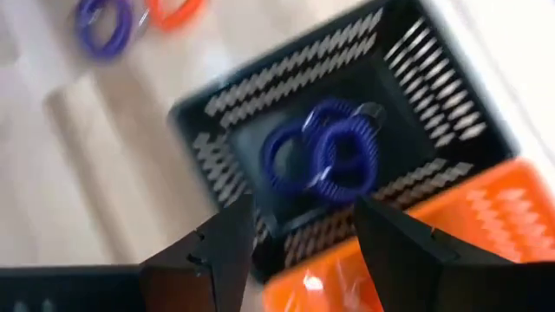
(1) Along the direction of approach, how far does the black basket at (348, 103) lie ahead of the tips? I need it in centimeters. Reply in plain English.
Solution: The along-axis distance from the fingertips to the black basket at (348, 103) works out to 10.4cm.
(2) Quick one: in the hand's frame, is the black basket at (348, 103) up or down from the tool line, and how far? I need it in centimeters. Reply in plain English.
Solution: The up/down offset of the black basket at (348, 103) from the tool axis, in gripper coordinates, is 2.1cm up.
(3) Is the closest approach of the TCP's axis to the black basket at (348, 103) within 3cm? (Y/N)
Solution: N
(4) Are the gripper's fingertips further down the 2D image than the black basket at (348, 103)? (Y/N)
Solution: Y.
